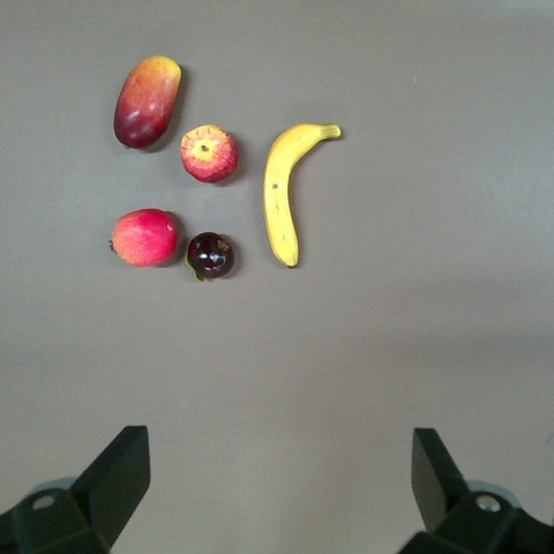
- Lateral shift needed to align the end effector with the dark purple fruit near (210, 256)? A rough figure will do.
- 11 centimeters to the left.
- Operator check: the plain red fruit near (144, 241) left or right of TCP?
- Left.
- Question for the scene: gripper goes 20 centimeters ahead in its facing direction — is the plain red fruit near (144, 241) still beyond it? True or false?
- True.
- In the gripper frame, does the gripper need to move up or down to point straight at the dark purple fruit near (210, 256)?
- Up.
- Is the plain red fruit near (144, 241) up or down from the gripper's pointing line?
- Up.
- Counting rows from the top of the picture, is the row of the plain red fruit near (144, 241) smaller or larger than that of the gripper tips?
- Smaller.
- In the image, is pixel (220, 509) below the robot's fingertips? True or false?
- True.
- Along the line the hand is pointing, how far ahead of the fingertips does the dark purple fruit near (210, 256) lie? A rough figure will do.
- 41 centimeters.
